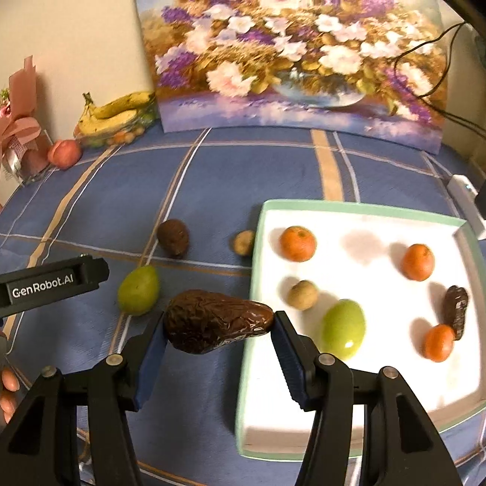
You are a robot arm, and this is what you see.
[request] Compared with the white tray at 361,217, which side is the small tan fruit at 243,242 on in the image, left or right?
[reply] left
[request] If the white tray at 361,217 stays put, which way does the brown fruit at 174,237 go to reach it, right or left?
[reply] right
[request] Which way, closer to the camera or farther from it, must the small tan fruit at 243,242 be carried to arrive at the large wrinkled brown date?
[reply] closer
